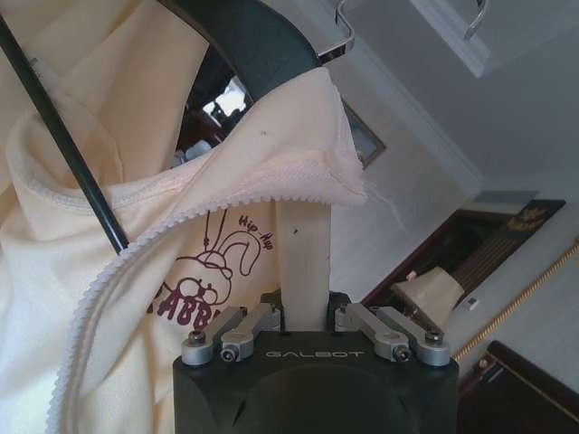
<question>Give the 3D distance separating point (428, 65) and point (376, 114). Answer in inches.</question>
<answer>27.6 in</answer>
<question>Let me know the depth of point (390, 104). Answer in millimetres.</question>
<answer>3465 mm</answer>
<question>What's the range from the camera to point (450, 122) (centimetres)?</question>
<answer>324.5 cm</answer>
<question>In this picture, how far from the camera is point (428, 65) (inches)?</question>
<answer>112.5 in</answer>
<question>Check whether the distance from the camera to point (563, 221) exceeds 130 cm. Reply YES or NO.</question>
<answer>YES</answer>
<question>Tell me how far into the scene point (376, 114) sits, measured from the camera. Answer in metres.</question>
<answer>3.468 m</answer>
